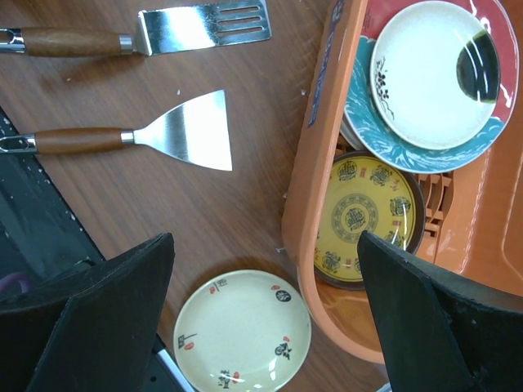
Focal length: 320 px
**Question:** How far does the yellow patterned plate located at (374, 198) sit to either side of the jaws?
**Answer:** 120 mm right.

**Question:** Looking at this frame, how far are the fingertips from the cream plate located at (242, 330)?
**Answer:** 253 mm.

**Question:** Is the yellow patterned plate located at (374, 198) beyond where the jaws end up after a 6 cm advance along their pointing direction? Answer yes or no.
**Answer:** Yes.

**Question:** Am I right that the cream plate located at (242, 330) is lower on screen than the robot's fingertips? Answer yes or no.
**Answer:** Yes.

